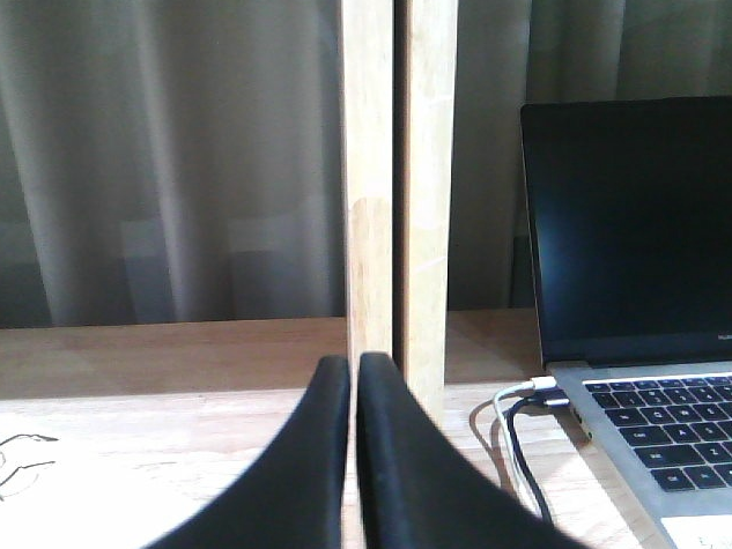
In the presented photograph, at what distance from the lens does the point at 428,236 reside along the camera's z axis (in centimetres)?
24.1

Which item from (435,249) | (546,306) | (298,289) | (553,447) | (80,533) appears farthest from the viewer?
(298,289)

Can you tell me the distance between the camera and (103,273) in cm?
62.1

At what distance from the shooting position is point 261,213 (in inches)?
24.44

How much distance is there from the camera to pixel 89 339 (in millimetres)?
572

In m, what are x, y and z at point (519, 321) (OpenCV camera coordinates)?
(0.149, 0.046, 0.563)

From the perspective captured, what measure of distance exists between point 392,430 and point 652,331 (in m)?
0.444

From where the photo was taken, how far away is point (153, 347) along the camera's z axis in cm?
54.9

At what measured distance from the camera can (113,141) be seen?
0.579 metres

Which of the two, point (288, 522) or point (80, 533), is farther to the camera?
point (80, 533)

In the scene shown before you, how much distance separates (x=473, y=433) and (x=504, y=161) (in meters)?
0.304

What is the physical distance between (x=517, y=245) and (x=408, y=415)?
559 mm

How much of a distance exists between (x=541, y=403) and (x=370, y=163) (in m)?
0.277

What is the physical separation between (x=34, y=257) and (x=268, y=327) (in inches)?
10.49

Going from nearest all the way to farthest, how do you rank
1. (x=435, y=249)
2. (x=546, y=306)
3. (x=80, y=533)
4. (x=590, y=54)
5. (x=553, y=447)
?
(x=435, y=249) → (x=80, y=533) → (x=553, y=447) → (x=546, y=306) → (x=590, y=54)

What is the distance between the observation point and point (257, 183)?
61.1 centimetres

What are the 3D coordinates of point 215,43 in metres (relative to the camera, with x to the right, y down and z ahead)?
(-0.149, -0.229, 0.559)

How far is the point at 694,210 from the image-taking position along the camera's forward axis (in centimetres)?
47.9

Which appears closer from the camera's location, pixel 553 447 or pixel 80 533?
pixel 80 533

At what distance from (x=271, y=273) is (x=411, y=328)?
1.323 feet

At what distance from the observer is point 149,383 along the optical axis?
486 mm

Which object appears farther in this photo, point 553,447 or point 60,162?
point 60,162

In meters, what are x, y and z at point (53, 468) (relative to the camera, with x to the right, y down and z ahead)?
(-0.209, 0.130, 0.389)
